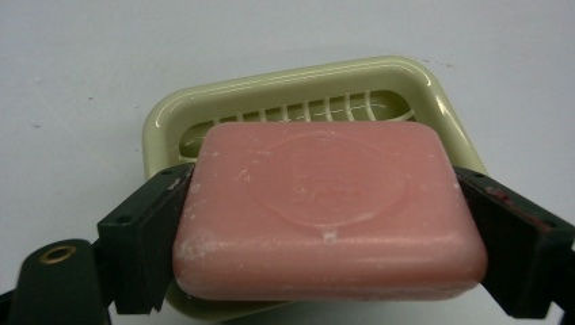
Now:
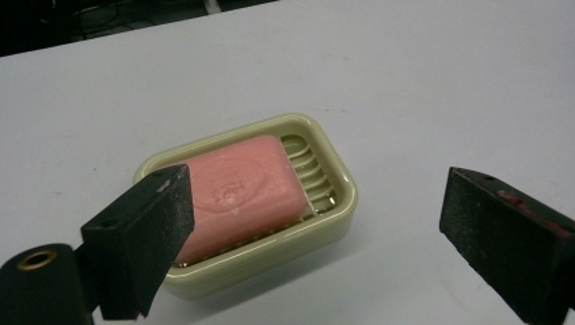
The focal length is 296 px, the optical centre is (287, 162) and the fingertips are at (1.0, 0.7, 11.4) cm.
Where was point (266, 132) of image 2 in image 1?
[354, 80]
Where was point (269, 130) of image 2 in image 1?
[358, 78]
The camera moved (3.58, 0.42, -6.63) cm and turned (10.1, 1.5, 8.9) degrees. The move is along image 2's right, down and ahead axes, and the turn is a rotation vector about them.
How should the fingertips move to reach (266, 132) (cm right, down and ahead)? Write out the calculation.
Same point in image 1: (354, 80)
Lens distortion: small
Corrected for the turn = (354, 80) rotated by (-10.1, -1.5, -8.9) degrees = (335, 126)
Parallax in x = 335 - 266 = 69 px
Pixels from centre = 335 - 287 = 48 px
Depth = (focal length * move right - pixels from centre * move ahead) / parallax = (296 * 3.58 - 48 * (-6.63)) / 69 = (1059.68 - (-318.24)) / 69 = 1377.92 / 69 = 20.0 cm
Right of the camera = (x - centre x) * depth / focal length = (266 - 287) * 20.0 / 296 = -1.4 cm
Down from the camera = (y - centre y) * depth / focal length = (132 - 162) * 20.0 / 296 = -2.0 cm
From the fingertips = (right, down, depth) - fingertips = (-1.4, -2.0, 20.0) - (1.0, 0.7, 11.4) = (-2.4, -2.7, 8.6) cm
Would the fingertips close on that exact spot? no
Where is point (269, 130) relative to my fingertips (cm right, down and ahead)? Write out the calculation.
Same point in image 1: (358, 78)
Lens distortion: small
Corrected for the turn = (358, 78) rotated by (-10.1, -1.5, -8.9) degrees = (338, 123)
Parallax in x = 338 - 269 = 69 px
Pixels from centre = 338 - 287 = 51 px
Depth = (focal length * move right - pixels from centre * move ahead) / parallax = (296 * 3.58 - 51 * (-6.63)) / 69 = (1059.68 - (-338.13)) / 69 = 1397.81 / 69 = 20.3 cm
Right of the camera = (x - centre x) * depth / focal length = (269 - 287) * 20.3 / 296 = -1.2 cm
Down from the camera = (y - centre y) * depth / focal length = (130 - 162) * 20.3 / 296 = -2.2 cm
From the fingertips = (right, down, depth) - fingertips = (-1.2, -2.2, 20.3) - (1.0, 0.7, 11.4) = (-2.2, -2.9, 8.9) cm
Would the fingertips close on that exact spot? no
